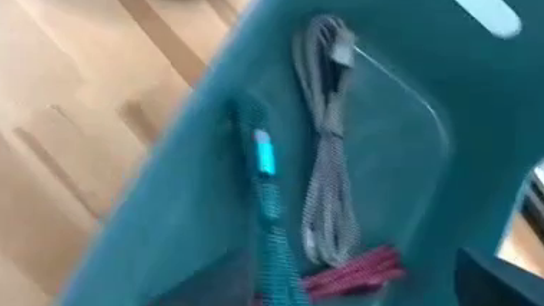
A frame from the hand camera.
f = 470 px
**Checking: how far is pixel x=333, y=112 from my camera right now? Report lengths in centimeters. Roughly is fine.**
The depth is 30 cm.

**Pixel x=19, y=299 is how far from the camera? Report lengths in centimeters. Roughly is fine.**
That's 25 cm.

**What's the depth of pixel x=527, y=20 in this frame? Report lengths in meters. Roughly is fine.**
The depth is 0.25 m.

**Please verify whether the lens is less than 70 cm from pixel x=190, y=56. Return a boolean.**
True

